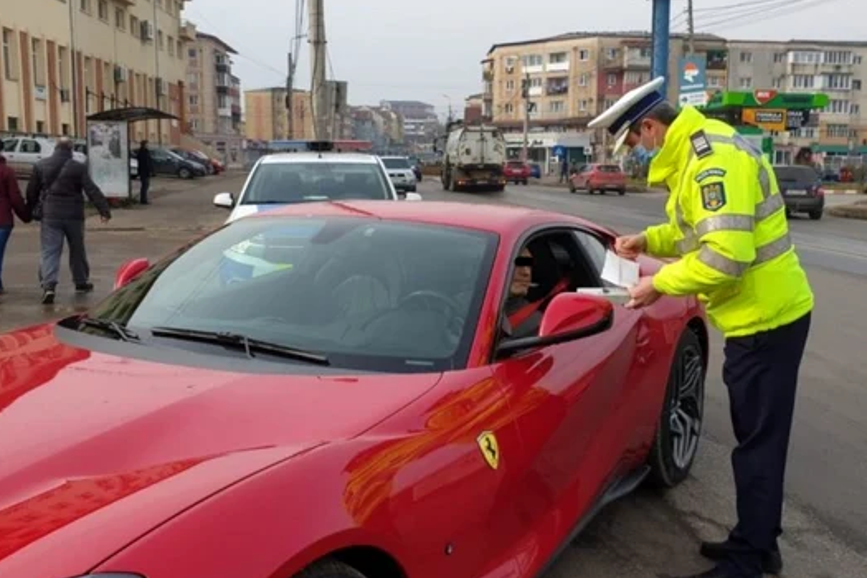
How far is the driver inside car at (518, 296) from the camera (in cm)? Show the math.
Opposite edges: (530, 250), (511, 334)
Physical size ~ 34.9 cm
Size in pixels = sqrt((530 - 511)**2 + (334 - 250)**2) = 86 px
Focal length ~ 910 px
Depth = focal length * physical size / size in pixels = 910 * 34.9 / 86 = 369.3 cm
